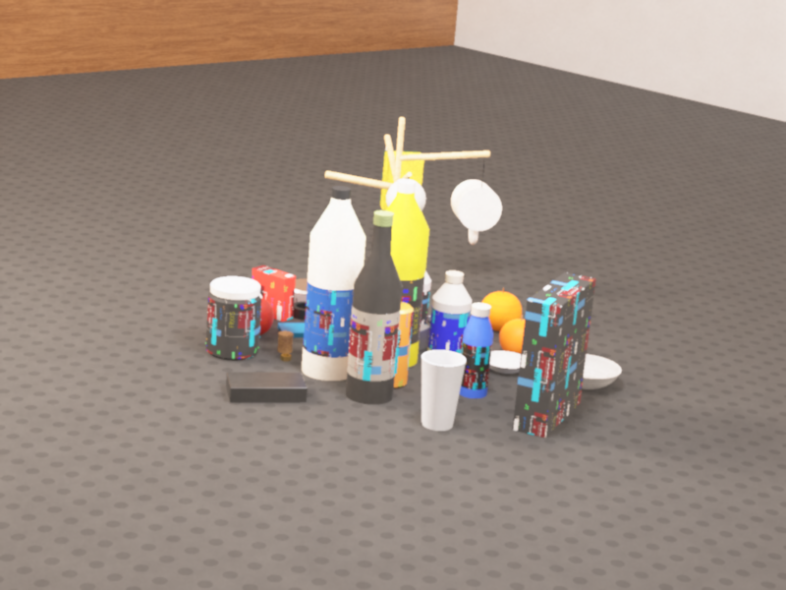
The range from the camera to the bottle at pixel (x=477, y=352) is 2.41 m.
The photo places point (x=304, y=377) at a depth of 2.46 m.
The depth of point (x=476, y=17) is 5.87 m.
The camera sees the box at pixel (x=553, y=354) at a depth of 2.26 m.
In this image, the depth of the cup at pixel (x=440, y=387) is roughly 2.27 m.
